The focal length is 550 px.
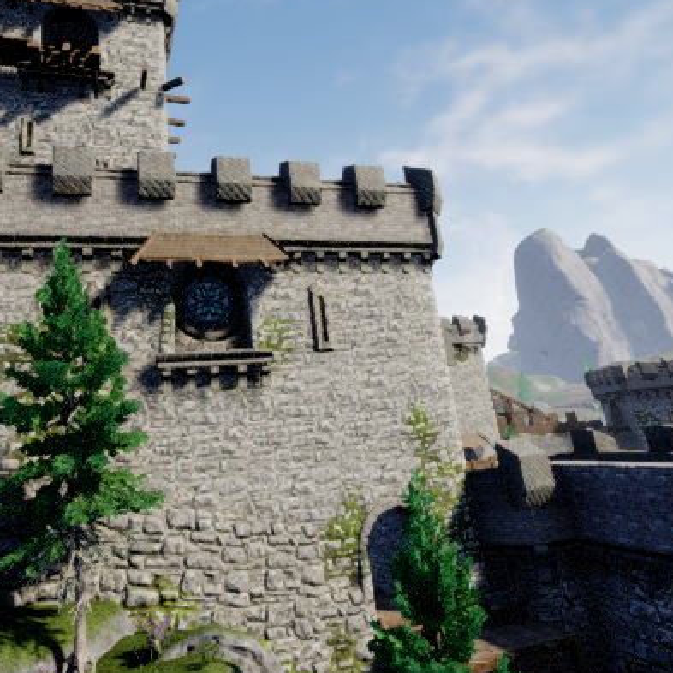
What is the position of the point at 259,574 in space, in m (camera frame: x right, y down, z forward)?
(-2.64, 7.55, 18.97)

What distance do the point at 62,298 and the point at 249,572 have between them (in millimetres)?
10630

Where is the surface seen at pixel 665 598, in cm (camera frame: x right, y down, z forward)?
(1037, 815, 2050)

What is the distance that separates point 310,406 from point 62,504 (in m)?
9.81

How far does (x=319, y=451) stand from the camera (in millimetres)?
20959

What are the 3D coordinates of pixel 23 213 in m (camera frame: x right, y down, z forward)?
(-11.06, -4.33, 17.76)

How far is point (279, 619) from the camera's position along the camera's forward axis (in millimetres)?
18794

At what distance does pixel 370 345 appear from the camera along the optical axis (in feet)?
74.2

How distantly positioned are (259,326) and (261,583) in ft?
27.8

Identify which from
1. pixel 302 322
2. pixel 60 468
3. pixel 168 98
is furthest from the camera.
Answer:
pixel 168 98

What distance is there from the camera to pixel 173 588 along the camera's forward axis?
57.7ft

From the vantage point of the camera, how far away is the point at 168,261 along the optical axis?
61.4 ft

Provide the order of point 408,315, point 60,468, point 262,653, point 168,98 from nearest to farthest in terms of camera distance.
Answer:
point 60,468, point 262,653, point 408,315, point 168,98

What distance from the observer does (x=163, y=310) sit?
1941 centimetres

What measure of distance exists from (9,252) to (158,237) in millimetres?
5141

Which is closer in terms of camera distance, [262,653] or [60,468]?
[60,468]

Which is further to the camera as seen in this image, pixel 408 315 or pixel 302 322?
pixel 408 315

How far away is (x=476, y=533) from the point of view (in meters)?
23.0

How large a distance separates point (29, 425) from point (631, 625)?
20.9m

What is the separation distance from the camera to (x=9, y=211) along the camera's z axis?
17.6 m

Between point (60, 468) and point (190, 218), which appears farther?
point (190, 218)

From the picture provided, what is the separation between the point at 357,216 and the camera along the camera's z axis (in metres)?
23.1

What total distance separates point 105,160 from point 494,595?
24.6 m
